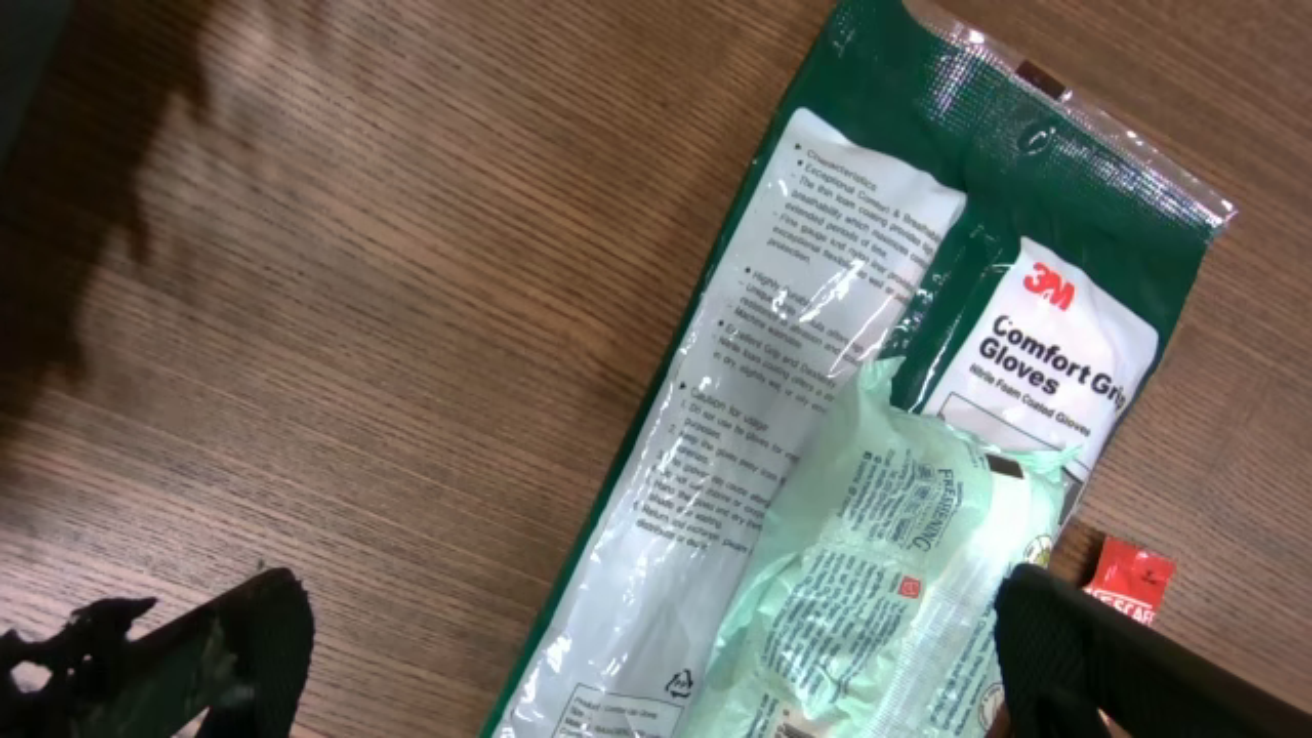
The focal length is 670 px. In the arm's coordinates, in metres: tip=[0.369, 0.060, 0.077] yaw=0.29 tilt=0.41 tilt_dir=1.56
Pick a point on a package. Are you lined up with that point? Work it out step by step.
Package: at (917, 156)
Spot straight below the gripper: (614, 473)
Error right in the image: about 0.081 m
Error up in the image: about 0.086 m
Image right, in the arm's axes = (cos(yaw), sin(yaw)) = (cos(0.29), sin(0.29)) = (0.958, 0.286)
Image up, in the arm's axes = (-sin(yaw), cos(yaw)) = (-0.286, 0.958)
Move = error right * image right + error up * image up = 0.081 * (0.958, 0.286) + 0.086 * (-0.286, 0.958) = (0.053, 0.106) m
New position = tip + move = (0.369, 0.060) + (0.053, 0.106) = (0.422, 0.166) m
Length of the move = sqrt(0.053^2 + 0.106^2) = 0.119 m
Lined up (within 0.02 m)? 0.119 >= 0.02, so no
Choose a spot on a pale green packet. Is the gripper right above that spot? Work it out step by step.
Pale green packet: at (909, 513)
Spot straight below the gripper: (614, 473)
Error right in the image: about 0.064 m
Error up in the image: about -0.002 m
Image right, in the arm's axes = (cos(yaw), sin(yaw)) = (cos(0.29), sin(0.29)) = (0.958, 0.286)
Image up, in the arm's axes = (-sin(yaw), cos(yaw)) = (-0.286, 0.958)
Move = error right * image right + error up * image up = 0.064 * (0.958, 0.286) + (-0.002) * (-0.286, 0.958) = (0.062, 0.016) m
New position = tip + move = (0.369, 0.060) + (0.062, 0.016) = (0.431, 0.076) m
Length of the move = sqrt(0.062^2 + 0.016^2) = 0.064 m
Lined up (within 0.02 m)? 0.064 >= 0.02, so no
